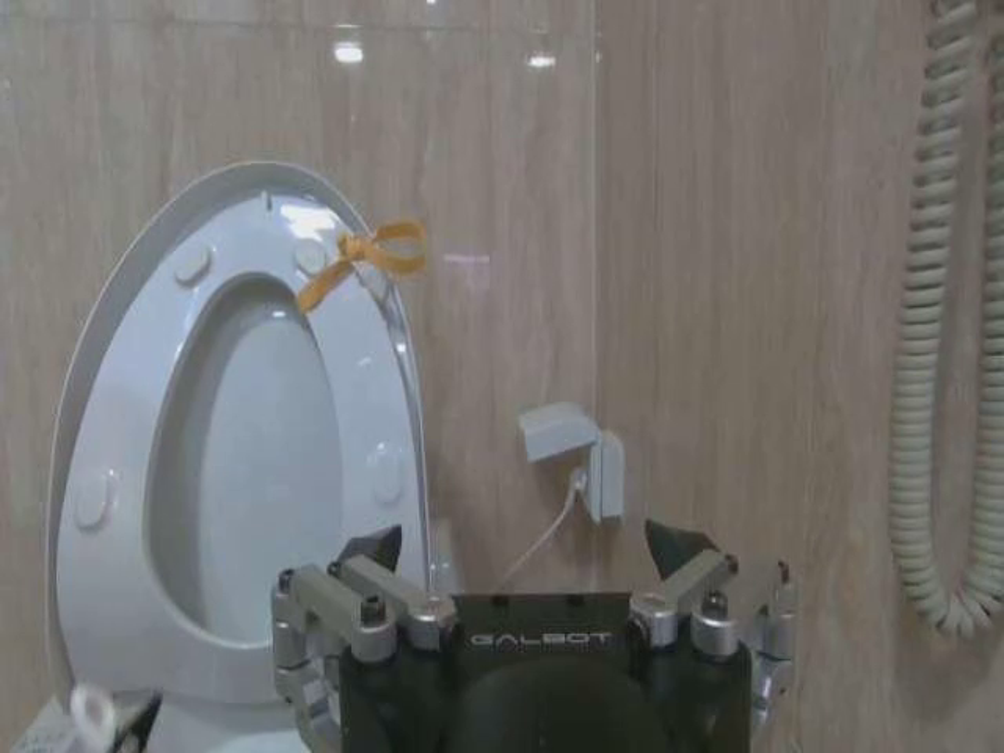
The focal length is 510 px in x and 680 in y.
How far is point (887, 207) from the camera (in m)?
0.311
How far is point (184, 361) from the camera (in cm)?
55.9
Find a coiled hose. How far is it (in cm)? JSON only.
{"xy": [957, 612], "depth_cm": 26.6}
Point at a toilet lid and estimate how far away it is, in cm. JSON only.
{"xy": [239, 432], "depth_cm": 59.4}
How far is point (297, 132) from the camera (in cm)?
82.9
